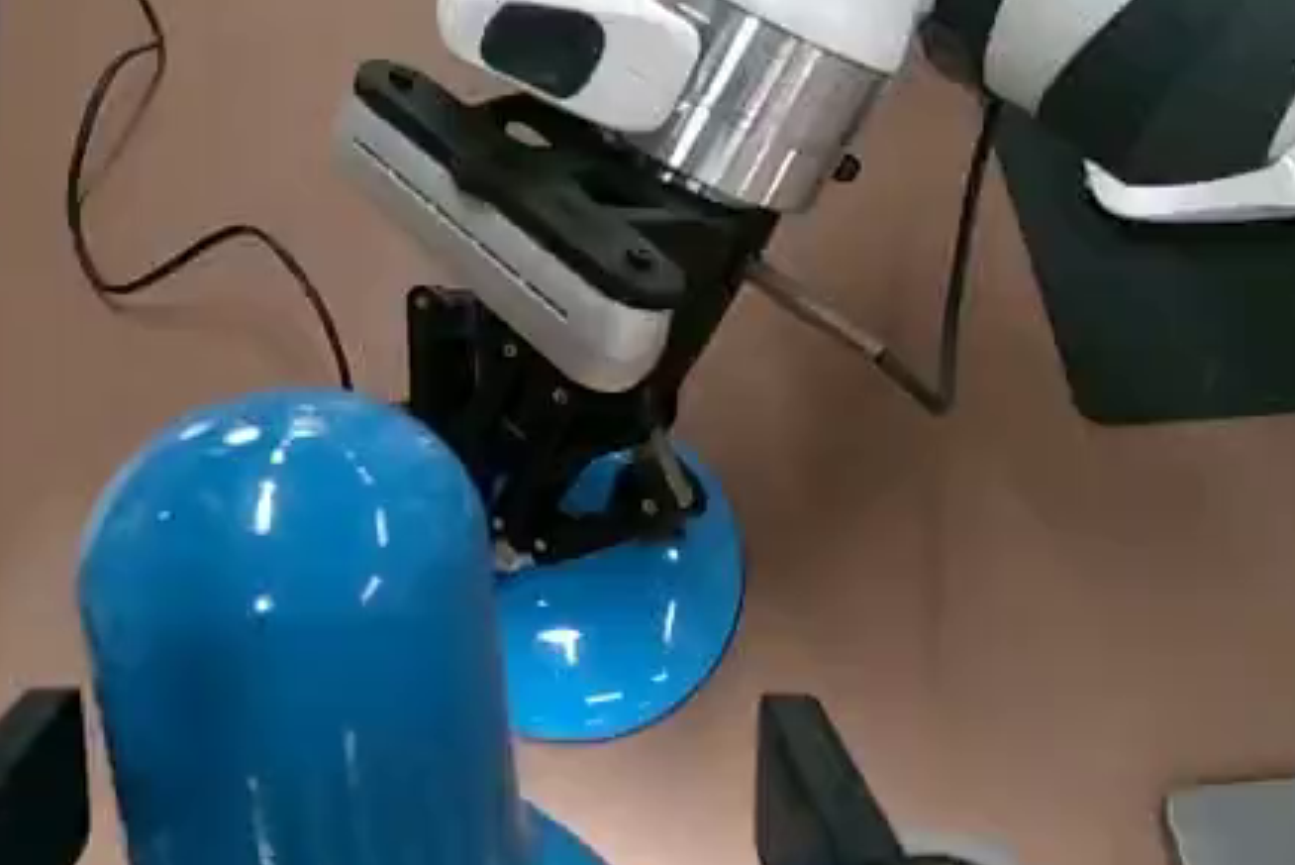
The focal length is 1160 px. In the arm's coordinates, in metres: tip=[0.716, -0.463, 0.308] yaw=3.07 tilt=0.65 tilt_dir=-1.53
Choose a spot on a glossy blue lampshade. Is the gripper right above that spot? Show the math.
Glossy blue lampshade: at (313, 711)
Where the gripper would land: (428, 711)
Gap right in the image ≈ -0.009 m
Gap up in the image ≈ -0.006 m
Image right, in the arm's axes = (cos(yaw), sin(yaw)) = (cos(3.07), sin(3.07)) = (-0.997, 0.072)
Image up, in the arm's axes = (-sin(yaw), cos(yaw)) = (-0.072, -0.997)
Move = gap right · image right + gap up · image up = -0.009 · (-0.997, 0.072) + (-0.006) · (-0.072, -0.997) = (0.009, 0.005) m
Goal = tip + move = (0.716, -0.463) + (0.009, 0.005) = (0.725, -0.458) m
Distance to move = √(0.009² + 0.005²) = 0.010 m
Lined up (within 0.02 m)? 0.010 < 0.02, so yes
